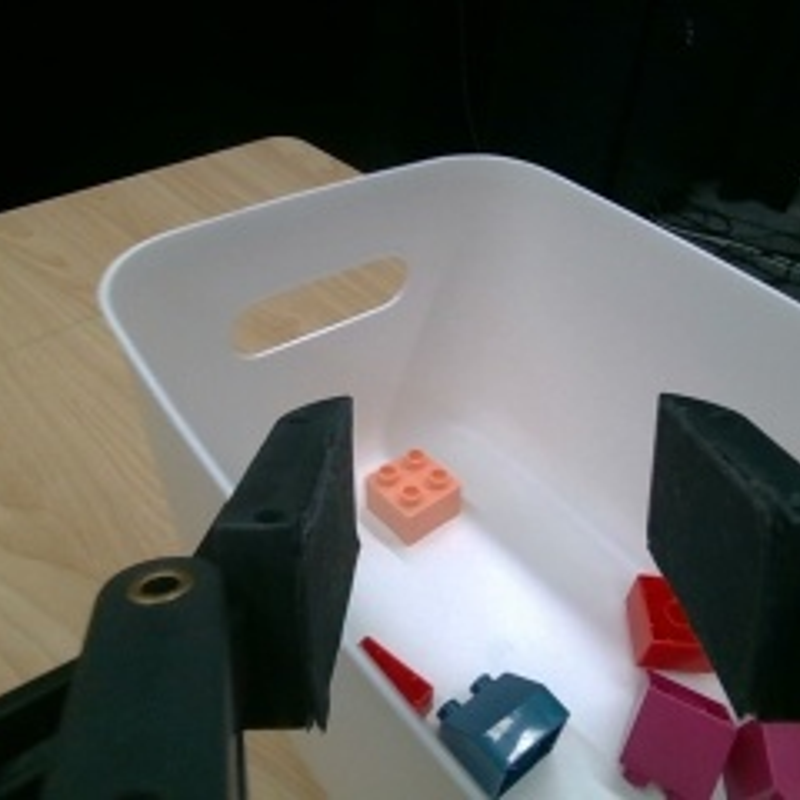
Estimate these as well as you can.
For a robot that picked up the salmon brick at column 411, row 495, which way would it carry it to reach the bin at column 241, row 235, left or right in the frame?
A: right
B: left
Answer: B: left
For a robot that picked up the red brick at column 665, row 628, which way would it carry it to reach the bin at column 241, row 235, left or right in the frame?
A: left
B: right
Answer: A: left
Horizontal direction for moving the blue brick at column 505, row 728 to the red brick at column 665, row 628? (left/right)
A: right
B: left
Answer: A: right
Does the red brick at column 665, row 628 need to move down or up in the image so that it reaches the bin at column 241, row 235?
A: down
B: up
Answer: B: up
